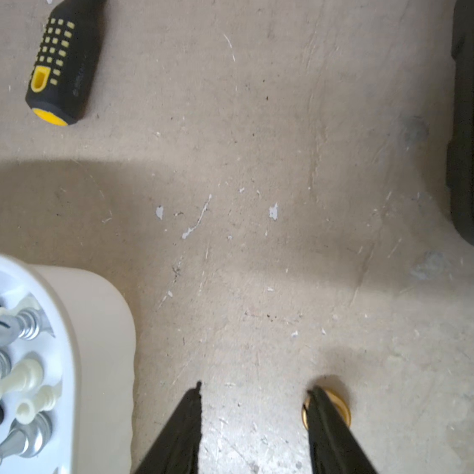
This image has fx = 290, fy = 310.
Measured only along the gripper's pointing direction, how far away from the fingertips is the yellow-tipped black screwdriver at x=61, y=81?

12.4 cm.

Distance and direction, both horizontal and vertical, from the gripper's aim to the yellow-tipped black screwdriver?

Left 11.3 cm and up 9.2 cm.

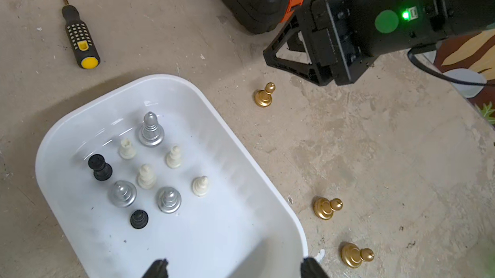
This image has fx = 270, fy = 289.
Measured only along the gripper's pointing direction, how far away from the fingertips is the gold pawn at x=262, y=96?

28.7 cm.

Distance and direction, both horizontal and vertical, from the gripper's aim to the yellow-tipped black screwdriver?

Left 18.2 cm and up 2.1 cm.

